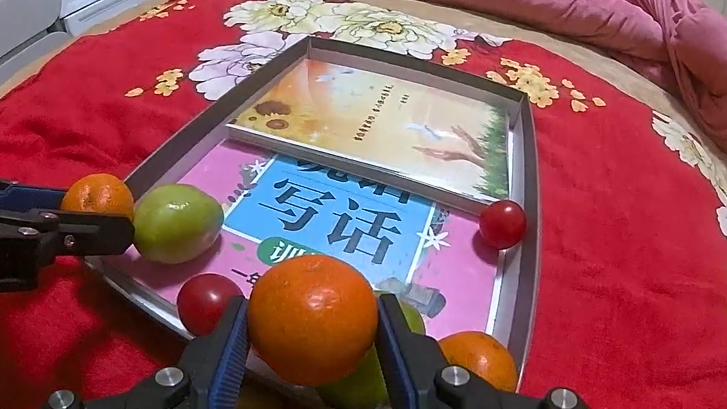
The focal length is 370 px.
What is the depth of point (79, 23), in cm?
103.6
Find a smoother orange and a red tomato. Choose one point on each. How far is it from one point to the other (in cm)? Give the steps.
Smoother orange: pixel (310, 308), depth ≈ 9.8 cm
Red tomato: pixel (502, 223), depth ≈ 19.5 cm
Difference in the image plane ≈ 11.0 cm
Depth difference = 19.5 - 9.8 = 9.7 cm
Distance = √(difference in the image plane² + depth difference²) = √(11.0² + 9.7²) = 14.7 cm
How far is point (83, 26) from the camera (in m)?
1.056
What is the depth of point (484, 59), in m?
0.374
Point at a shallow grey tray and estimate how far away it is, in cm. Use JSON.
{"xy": [516, 286], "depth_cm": 17.6}
